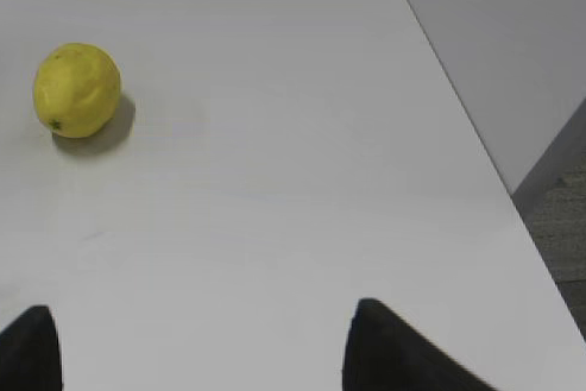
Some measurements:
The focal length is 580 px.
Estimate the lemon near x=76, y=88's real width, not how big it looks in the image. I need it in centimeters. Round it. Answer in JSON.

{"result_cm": 6}

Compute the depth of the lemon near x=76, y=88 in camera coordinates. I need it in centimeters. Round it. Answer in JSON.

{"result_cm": 39}

